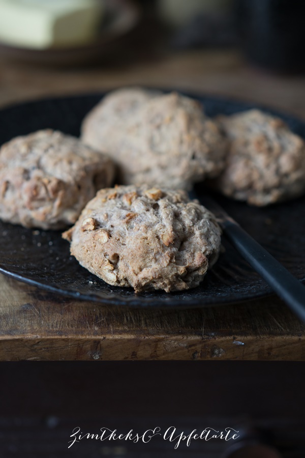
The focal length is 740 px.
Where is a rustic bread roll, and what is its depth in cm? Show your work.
Location: (145, 238)
Edges: (64, 232), (218, 246)
Apparent span = √((218 - 64)² + (246 - 232)²) = 155 px
True span ≈ 8.2 cm
Distance from the camera = focal length × true span / apparent span = 740 × 8.2 / 155 = 39.1 cm
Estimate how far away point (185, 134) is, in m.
0.47
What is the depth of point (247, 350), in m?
0.39
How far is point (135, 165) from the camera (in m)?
0.47
